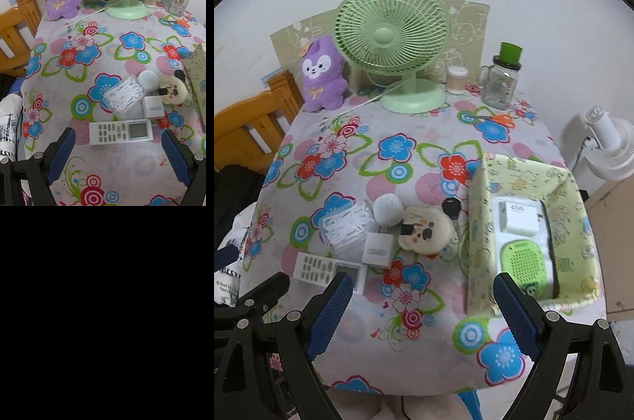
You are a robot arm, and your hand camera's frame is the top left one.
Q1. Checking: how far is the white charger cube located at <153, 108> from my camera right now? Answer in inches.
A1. about 10.0 in

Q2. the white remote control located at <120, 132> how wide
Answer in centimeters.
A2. about 4.3 cm

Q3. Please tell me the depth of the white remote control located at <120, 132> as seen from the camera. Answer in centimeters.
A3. about 23.7 cm

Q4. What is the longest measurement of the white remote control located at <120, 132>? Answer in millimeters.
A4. about 123 mm

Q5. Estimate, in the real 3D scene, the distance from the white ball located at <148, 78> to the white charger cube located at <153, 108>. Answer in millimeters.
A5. about 73 mm

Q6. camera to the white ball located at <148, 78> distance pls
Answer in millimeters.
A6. about 285 mm

